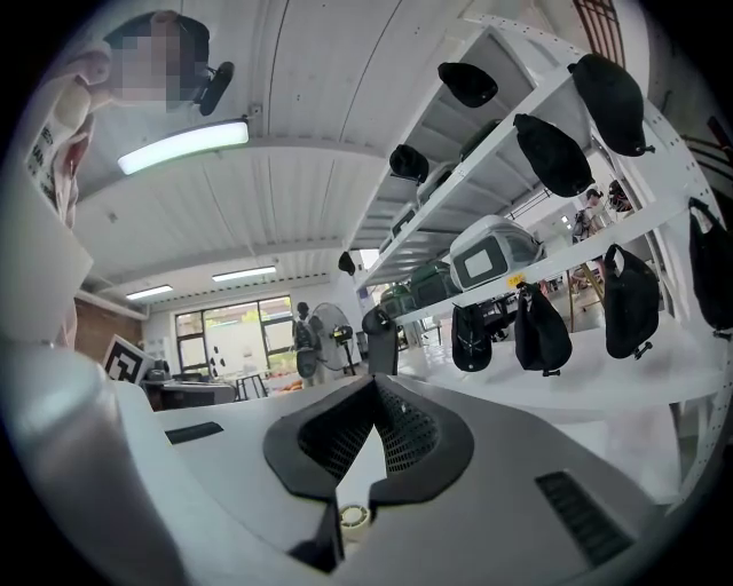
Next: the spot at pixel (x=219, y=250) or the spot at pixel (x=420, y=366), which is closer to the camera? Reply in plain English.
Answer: Comparing the spot at pixel (x=219, y=250) and the spot at pixel (x=420, y=366), the smaller distance from the camera belongs to the spot at pixel (x=420, y=366).
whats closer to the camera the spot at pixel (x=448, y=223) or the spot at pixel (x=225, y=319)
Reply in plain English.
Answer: Checking the spot at pixel (x=448, y=223) against the spot at pixel (x=225, y=319), the one with less depth is the spot at pixel (x=448, y=223).
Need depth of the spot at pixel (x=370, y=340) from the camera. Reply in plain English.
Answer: The spot at pixel (x=370, y=340) sits 1.26 m from the camera.
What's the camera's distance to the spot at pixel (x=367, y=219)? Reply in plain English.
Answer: Looking through the camera, the spot at pixel (x=367, y=219) is about 1.35 m away.
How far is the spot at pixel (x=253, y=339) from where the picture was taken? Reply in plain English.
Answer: The camera sees the spot at pixel (x=253, y=339) at a depth of 3.75 m.
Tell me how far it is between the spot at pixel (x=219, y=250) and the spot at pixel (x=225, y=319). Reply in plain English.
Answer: The straight-line distance between the spot at pixel (x=219, y=250) and the spot at pixel (x=225, y=319) is 2.21 m.
